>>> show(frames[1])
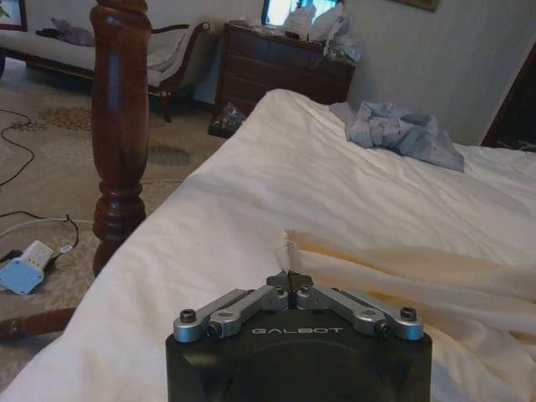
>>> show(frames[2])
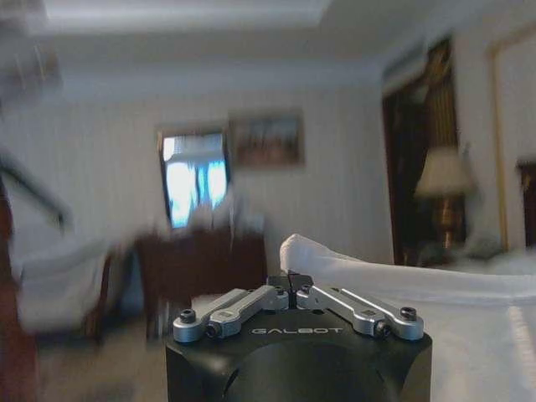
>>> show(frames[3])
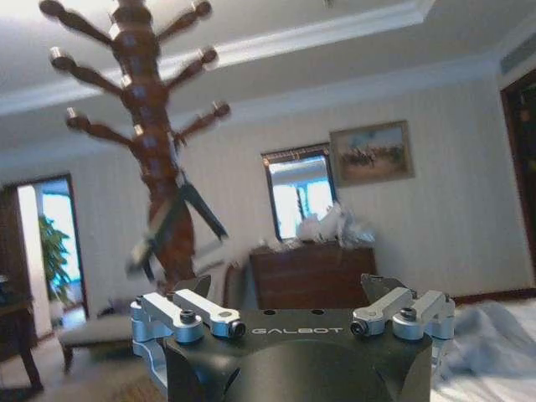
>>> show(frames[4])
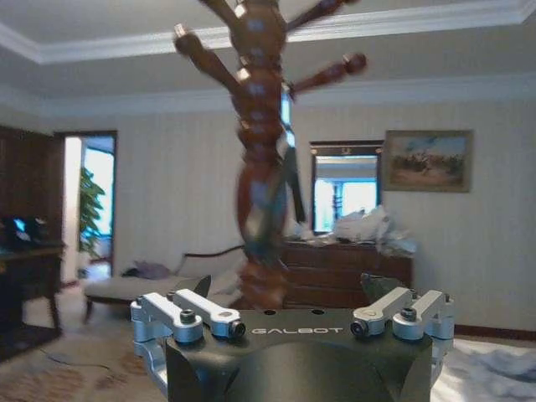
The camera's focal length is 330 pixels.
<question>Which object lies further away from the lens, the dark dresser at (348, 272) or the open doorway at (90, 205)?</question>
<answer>The open doorway.</answer>
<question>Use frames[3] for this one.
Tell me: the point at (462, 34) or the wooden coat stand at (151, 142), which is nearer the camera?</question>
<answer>The wooden coat stand at (151, 142).</answer>
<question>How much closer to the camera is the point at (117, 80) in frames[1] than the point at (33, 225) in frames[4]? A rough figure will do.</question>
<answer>2.1 m.</answer>
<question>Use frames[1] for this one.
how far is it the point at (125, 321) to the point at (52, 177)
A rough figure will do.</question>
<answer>1.7 m.</answer>
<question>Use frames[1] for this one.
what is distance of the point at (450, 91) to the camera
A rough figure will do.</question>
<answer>3.3 m.</answer>
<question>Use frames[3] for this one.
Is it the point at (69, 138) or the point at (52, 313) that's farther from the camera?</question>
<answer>The point at (52, 313).</answer>
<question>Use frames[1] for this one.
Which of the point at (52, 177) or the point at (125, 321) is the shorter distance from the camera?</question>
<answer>The point at (125, 321).</answer>
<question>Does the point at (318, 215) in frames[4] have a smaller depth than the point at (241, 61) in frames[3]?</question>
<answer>Nope.</answer>
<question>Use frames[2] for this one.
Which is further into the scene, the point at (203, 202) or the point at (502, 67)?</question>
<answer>The point at (203, 202).</answer>
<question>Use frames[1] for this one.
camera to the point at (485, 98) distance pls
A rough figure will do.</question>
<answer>3.3 m.</answer>
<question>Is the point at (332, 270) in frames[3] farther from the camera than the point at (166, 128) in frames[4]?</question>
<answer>Nope.</answer>
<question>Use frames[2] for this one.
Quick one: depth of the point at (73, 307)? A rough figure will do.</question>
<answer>2.7 m.</answer>
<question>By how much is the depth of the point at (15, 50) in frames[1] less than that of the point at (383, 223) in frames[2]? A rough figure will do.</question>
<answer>1.1 m.</answer>
